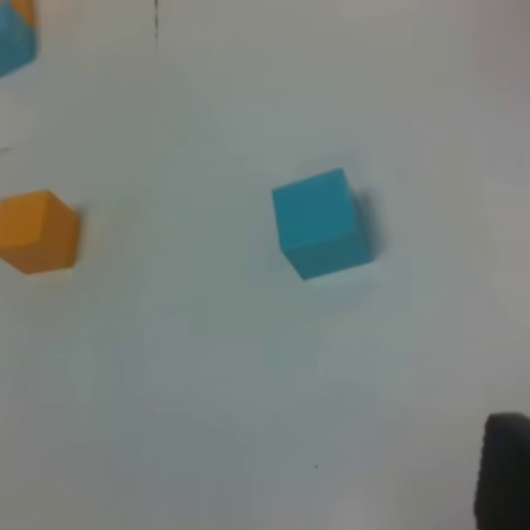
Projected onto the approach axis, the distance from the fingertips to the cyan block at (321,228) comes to 24.7 cm.
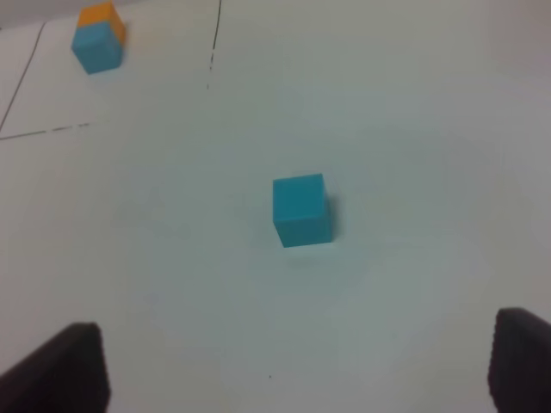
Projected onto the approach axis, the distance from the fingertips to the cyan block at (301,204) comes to 26.3 cm.
